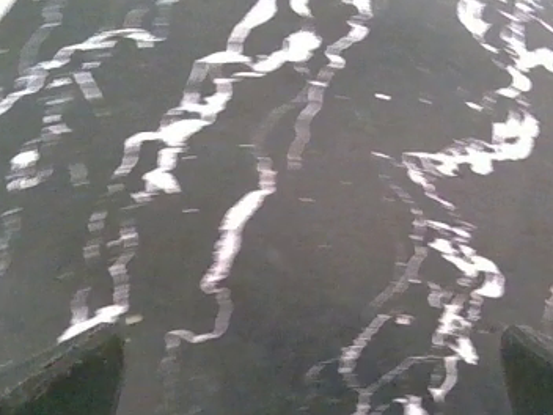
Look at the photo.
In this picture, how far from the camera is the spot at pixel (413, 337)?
Approx. 21.9 cm

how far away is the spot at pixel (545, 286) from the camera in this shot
Approx. 22.9 cm

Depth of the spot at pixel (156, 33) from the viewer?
Approx. 30.1 cm

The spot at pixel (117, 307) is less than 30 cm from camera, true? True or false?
True

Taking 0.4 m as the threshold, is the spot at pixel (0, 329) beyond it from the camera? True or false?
False

